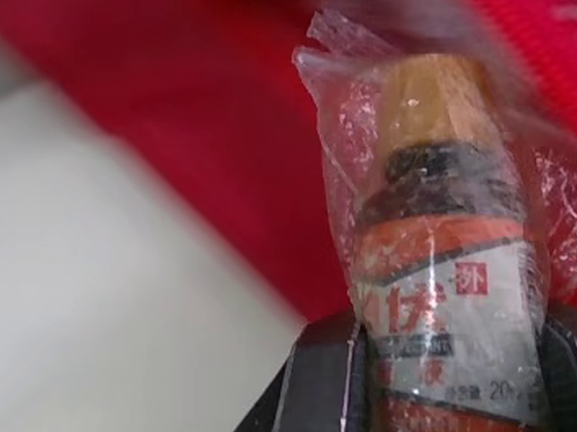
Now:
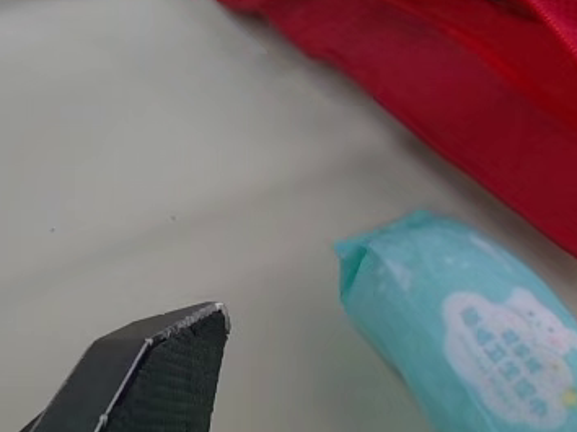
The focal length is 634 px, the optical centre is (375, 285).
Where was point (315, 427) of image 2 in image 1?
out of view
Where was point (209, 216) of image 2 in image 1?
out of view
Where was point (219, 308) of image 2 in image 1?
on the gripper
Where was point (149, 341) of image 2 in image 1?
on the gripper
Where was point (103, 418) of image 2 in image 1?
on the gripper
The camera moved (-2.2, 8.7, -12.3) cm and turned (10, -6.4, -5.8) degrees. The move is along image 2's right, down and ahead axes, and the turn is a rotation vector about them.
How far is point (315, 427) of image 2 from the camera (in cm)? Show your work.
Match in image 1: out of view, so can't triangulate
Depth ≈ 15.5 cm
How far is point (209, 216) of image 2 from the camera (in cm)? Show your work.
Match in image 1: out of view, so can't triangulate
Depth ≈ 19.2 cm
